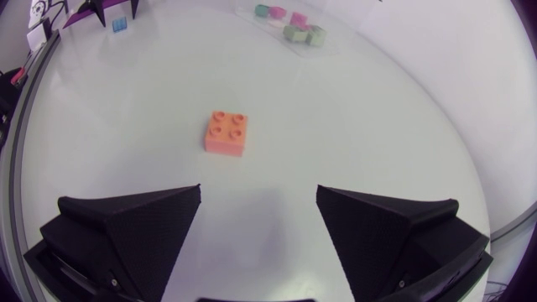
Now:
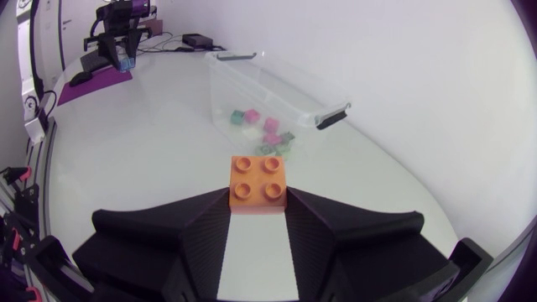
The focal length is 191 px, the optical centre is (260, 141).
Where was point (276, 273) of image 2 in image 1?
[320, 143]
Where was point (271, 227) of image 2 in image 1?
[307, 91]
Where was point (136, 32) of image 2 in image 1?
out of view
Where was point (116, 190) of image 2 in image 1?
[115, 59]
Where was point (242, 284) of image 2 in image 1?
[273, 152]
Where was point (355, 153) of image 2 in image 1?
[383, 64]
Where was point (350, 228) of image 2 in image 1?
on the gripper
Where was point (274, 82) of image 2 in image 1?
out of view
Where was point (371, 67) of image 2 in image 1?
out of view
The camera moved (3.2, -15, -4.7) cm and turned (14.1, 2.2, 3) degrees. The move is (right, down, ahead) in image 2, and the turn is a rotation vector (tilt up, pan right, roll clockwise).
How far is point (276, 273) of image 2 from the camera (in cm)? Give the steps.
Match in image 1: (320, 143)
Lens distortion: too large to triangulate
Depth by eye ≈ 23.2 cm
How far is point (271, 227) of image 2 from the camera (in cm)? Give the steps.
Match in image 1: (307, 91)
Lens distortion: too large to triangulate
Depth by eye ≈ 29.3 cm
